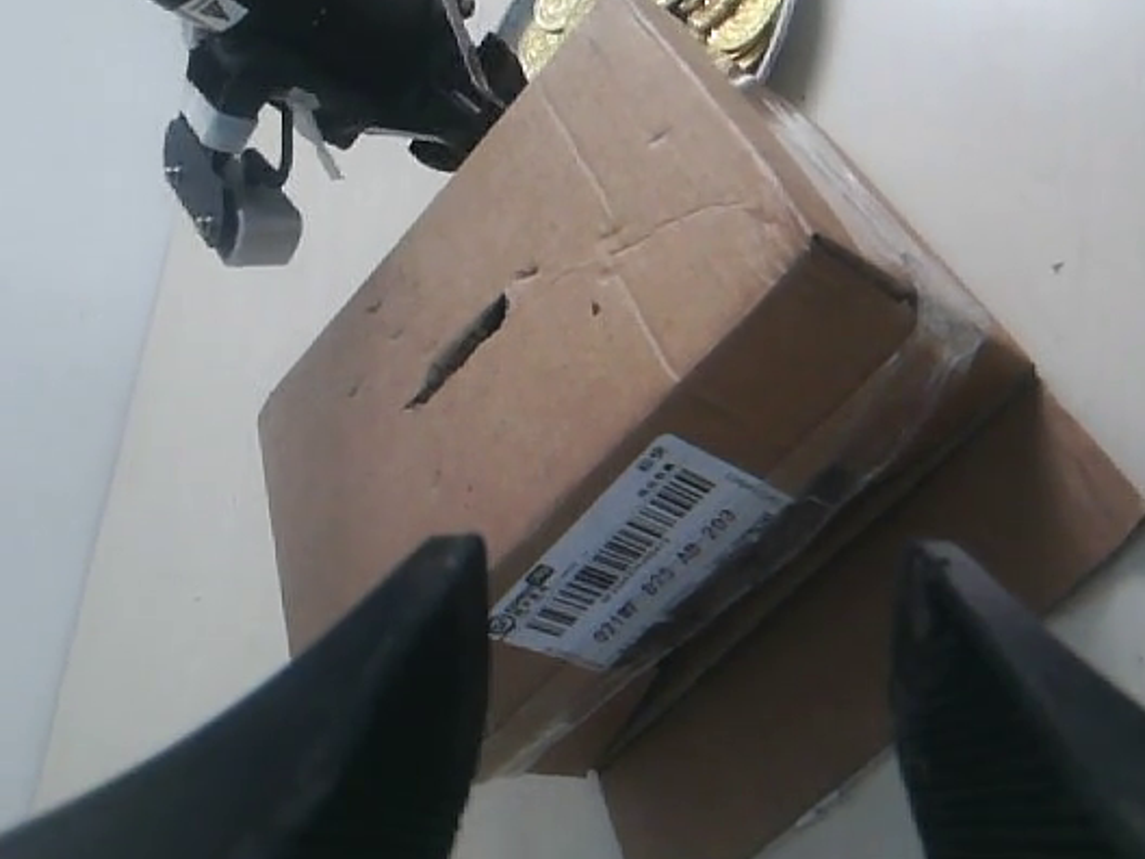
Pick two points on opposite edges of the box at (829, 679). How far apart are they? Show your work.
Physical span ≈ 18.8 cm
Endpoints: (627, 856), (1096, 447)
Span in pixels = √((1096 - 627)² + (856 - 447)²) = 622 px
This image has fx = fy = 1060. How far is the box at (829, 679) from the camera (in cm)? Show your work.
Distance = focal length · physical span / span in pixels = 1060 · 18.8 / 622 = 32.0 cm
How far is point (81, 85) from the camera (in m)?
0.772
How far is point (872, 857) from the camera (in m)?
0.283
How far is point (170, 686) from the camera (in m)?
0.559
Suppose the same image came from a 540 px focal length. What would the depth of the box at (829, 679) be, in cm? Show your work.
Distance = focal length · physical span / span in pixels = 540 · 18.8 / 622 = 16.3 cm
